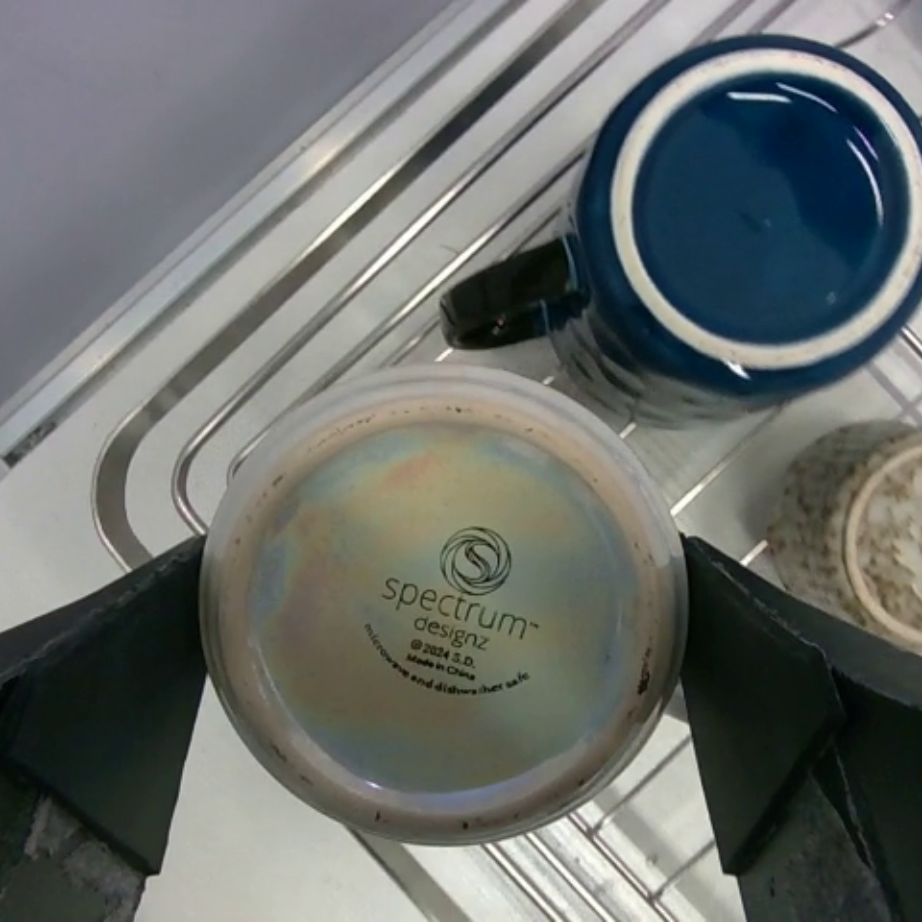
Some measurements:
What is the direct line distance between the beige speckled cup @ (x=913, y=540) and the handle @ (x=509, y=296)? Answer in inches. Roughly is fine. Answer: A straight line from the beige speckled cup @ (x=913, y=540) to the handle would be 5 in long.
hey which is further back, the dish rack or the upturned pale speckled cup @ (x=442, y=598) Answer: Of the dish rack and the upturned pale speckled cup @ (x=442, y=598), the more distant from the viewpoint is the dish rack.
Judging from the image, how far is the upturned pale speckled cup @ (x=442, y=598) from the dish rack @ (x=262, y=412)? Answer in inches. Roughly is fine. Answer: The estimated distance from the dish rack to the upturned pale speckled cup @ (x=442, y=598) is 7 in.
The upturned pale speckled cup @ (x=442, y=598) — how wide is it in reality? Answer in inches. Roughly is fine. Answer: The upturned pale speckled cup @ (x=442, y=598) is approximately 3 in in width.
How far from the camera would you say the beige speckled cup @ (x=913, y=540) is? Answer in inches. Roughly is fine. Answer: The depth of the beige speckled cup @ (x=913, y=540) is 8 in.
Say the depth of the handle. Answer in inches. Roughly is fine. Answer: The handle is at a depth of 8 in.
